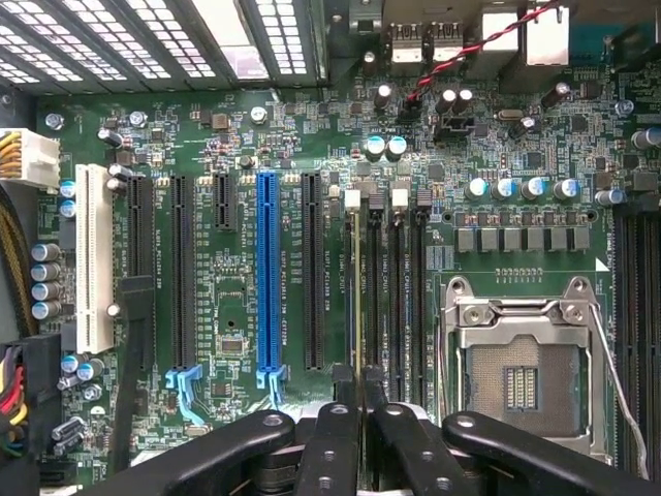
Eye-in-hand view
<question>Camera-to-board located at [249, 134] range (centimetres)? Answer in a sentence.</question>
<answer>The depth is 19.4 centimetres.</answer>
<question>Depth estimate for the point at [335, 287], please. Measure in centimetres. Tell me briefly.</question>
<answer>About 19.1 centimetres.</answer>
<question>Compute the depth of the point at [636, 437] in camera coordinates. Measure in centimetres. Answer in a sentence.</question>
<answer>It's 16.7 centimetres away.</answer>
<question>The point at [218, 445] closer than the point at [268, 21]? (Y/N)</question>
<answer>Y</answer>
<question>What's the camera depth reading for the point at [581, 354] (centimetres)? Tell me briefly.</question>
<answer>About 18.5 centimetres from the camera.</answer>
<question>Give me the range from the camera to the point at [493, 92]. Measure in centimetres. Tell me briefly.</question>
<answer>Estimated at 18.9 centimetres.</answer>
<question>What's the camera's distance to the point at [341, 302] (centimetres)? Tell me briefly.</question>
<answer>Maybe 19.1 centimetres.</answer>
